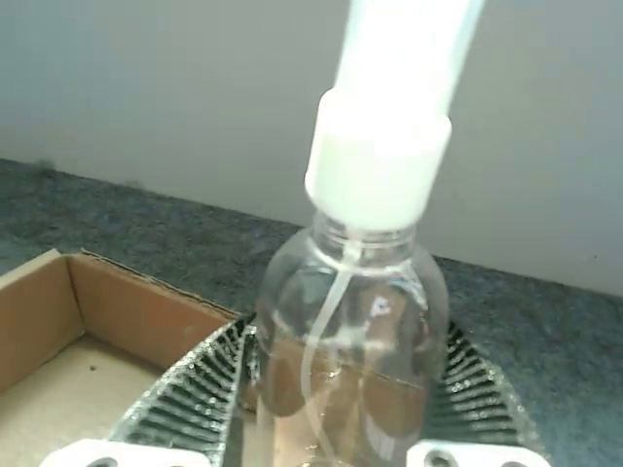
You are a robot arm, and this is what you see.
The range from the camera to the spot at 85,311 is 17.6 centimeters.
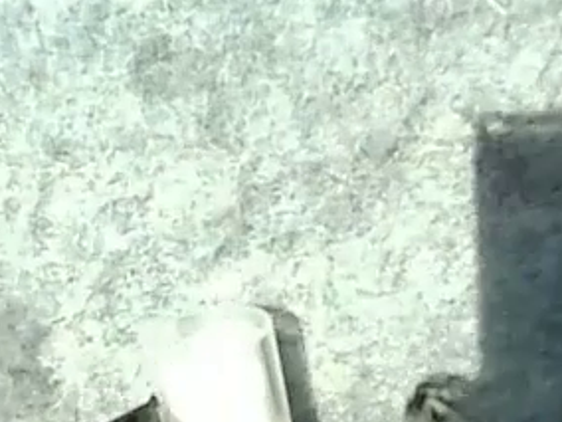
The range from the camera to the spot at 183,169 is 12.1 centimeters.
